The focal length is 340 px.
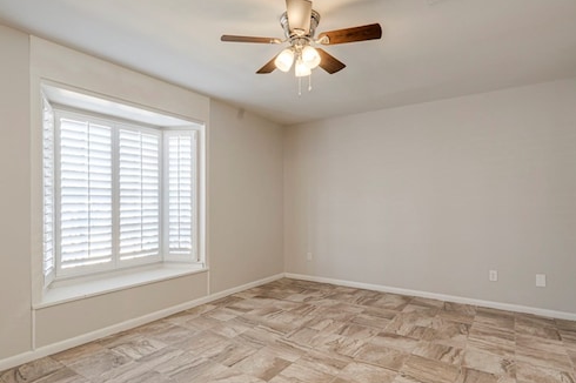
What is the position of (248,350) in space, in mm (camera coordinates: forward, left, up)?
(2907, 354, -1423)

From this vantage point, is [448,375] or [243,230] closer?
[448,375]

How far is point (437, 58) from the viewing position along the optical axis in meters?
3.30

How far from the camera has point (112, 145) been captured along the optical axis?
3.85 m

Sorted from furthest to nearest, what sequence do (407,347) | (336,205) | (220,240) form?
(336,205)
(220,240)
(407,347)

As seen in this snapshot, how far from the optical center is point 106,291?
3.20m

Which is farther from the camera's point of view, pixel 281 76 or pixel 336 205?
pixel 336 205

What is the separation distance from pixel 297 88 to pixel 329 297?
2767mm

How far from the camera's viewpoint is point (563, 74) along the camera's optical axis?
12.6 feet

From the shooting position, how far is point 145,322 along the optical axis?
11.5 feet

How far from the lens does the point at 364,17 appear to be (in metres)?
2.57

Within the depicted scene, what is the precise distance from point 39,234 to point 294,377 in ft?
7.91

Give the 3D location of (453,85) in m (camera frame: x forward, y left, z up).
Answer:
(4.06, -1.89, 1.21)

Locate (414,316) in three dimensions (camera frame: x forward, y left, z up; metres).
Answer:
(3.83, -1.43, -1.44)

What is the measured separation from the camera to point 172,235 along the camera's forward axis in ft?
14.4

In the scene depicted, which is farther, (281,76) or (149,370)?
(281,76)

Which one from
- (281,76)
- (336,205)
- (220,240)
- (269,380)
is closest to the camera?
(269,380)

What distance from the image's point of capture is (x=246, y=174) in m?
5.07

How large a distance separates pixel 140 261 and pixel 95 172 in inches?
48.2

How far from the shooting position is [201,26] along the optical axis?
2.66m

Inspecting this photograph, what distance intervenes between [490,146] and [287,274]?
11.7 feet

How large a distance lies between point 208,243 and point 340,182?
229cm

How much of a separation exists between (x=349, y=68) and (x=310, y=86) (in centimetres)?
62
